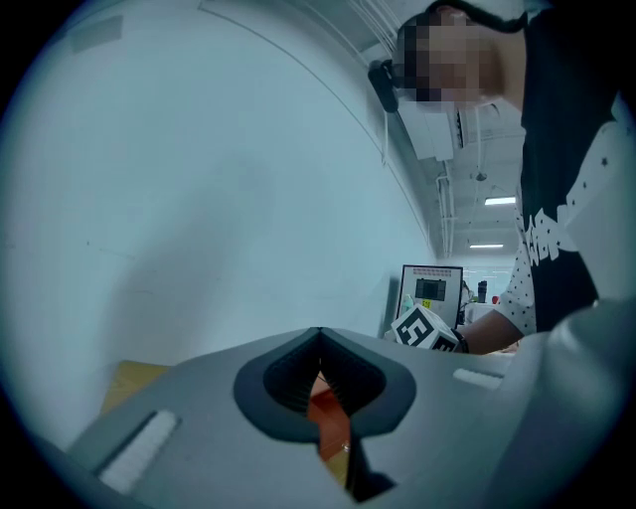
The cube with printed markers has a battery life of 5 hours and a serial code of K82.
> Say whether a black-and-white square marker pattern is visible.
Yes, it is.
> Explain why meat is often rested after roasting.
Resting lets the juices settle back through the meat so that less is lost when it is carved.
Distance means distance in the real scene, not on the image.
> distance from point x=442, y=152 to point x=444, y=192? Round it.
91 cm.
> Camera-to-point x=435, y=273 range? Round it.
90 cm.
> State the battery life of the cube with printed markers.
The cube's battery life is 5 hours.
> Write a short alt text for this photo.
Fisheye view past a gripper toward a person beside a pale wall
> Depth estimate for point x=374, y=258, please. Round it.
94 cm.
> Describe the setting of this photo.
It is an indoor room with a plain pale wall, exposed ceiling pipes and bright ceiling lights.
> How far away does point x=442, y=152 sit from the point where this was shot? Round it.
145 cm.
